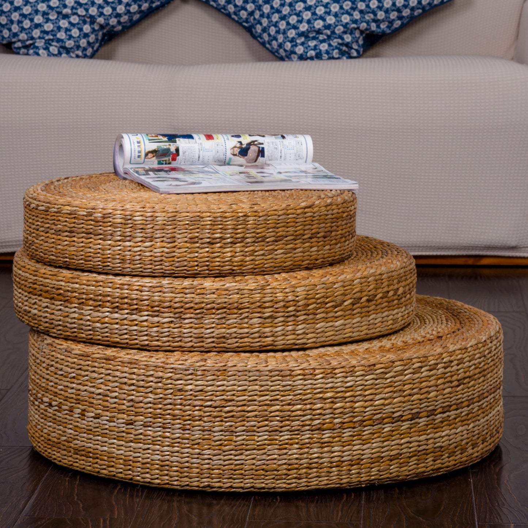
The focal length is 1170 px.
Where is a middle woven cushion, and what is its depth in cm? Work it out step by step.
Location: (222, 303)
Endpoints: (16, 309), (412, 300)
Span in the image = √((412 − 16)² + (309 − 300)²) = 396 px
Physical span ≈ 52.2 cm
Depth = focal length × physical span / span in the image = 1170 × 52.2 / 396 = 154.2 cm
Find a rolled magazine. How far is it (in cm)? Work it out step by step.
Location: (221, 163)
Endpoints: (113, 156), (356, 182)
Span in the image = √((356 − 113)² + (182 − 156)²) = 244 px
Physical span ≈ 37.3 cm
Depth = focal length × physical span / span in the image = 1170 × 37.3 / 244 = 178.9 cm
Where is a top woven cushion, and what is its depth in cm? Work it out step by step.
Location: (185, 228)
Endpoints: (23, 223), (353, 234)
Span in the image = √((353 − 23)² + (234 − 223)²) = 330 px
Physical span ≈ 43.8 cm
Depth = focal length × physical span / span in the image = 1170 × 43.8 / 330 = 155.3 cm
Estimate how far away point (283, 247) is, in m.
1.565
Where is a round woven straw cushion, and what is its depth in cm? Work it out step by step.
Location: (275, 408)
Endpoints: (31, 421), (500, 395)
Span in the image = √((500 − 31)² + (421 − 395)²) = 470 px
Physical span ≈ 61.7 cm
Depth = focal length × physical span / span in the image = 1170 × 61.7 / 470 = 153.6 cm
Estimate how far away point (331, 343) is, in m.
1.575
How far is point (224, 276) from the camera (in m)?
1.556
